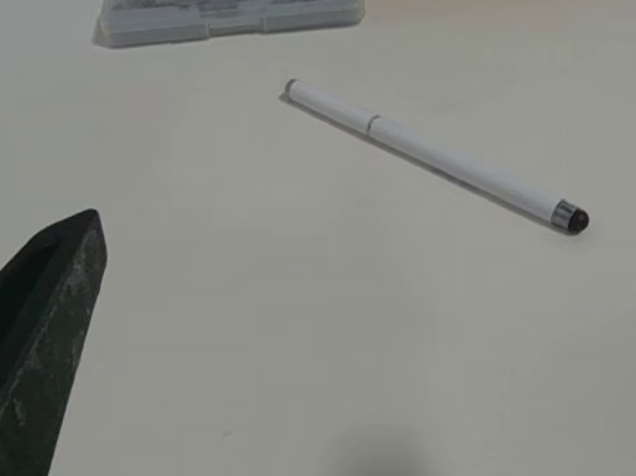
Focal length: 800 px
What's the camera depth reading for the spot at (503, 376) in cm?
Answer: Roughly 22.8cm.
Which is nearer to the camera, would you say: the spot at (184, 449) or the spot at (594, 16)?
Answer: The spot at (184, 449).
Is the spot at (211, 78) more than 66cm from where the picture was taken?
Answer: Nope.
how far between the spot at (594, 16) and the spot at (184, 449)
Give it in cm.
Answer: Roughly 29.6cm.
